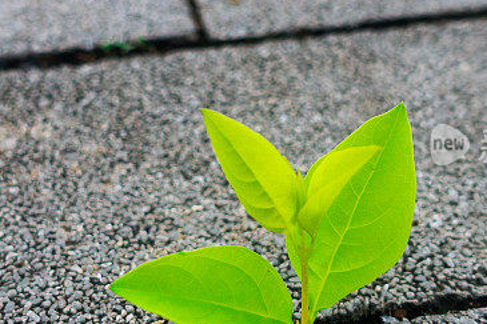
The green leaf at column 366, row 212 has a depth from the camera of 0.14 m.
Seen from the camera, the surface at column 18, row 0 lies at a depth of 0.28 m.
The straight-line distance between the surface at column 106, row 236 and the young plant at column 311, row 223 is 0.06 m.
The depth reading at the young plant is 0.14 m.
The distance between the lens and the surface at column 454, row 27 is 0.26 m.
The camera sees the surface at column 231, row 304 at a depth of 0.14 m.
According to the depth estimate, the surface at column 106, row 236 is 0.18 m from the camera.
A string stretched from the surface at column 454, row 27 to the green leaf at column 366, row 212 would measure 0.13 m.
